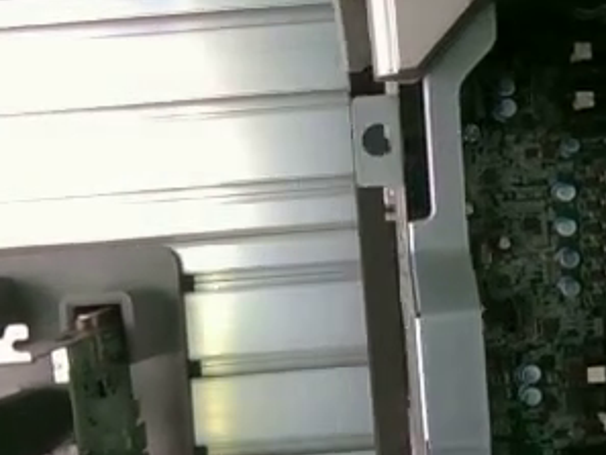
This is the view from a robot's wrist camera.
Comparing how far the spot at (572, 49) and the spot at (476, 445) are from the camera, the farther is the spot at (572, 49).
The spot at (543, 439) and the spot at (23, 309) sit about 24.2 centimetres from each other.
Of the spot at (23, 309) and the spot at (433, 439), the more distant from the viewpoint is the spot at (23, 309).
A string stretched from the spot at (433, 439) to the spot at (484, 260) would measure 15.7 centimetres.
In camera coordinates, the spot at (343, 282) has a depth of 36.7 centimetres.
